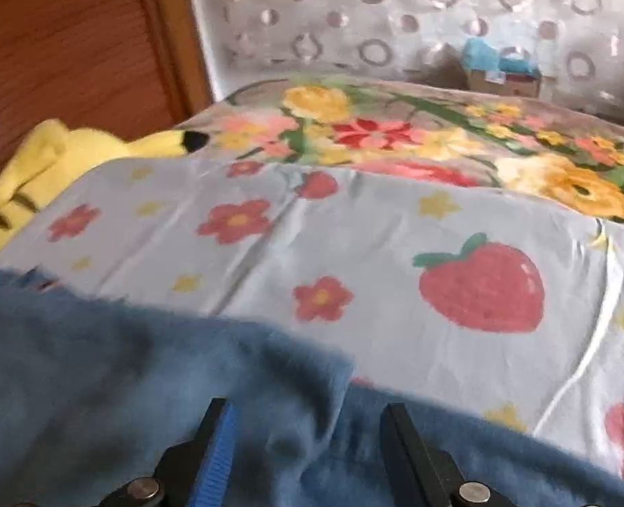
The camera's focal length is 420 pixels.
Prompt: Looking at this photo, is the spot at pixel (166, 320) farther from the camera than the spot at pixel (589, 109)?
(A) Yes
(B) No
Response: (B)

Prompt: Note to self: check how much farther the spot at pixel (298, 58) is from the camera than the spot at pixel (485, 422).
(A) 113.8 cm
(B) 73.0 cm
(C) 177.3 cm
Response: (C)

Prompt: Let me know the depth of the spot at pixel (355, 486).
(A) 7.9 cm
(B) 26.5 cm
(C) 14.4 cm
Response: (C)

Prompt: Of the spot at pixel (102, 214) and the spot at pixel (466, 42), which has the smaller depth?
(A) the spot at pixel (466, 42)
(B) the spot at pixel (102, 214)
Response: (B)

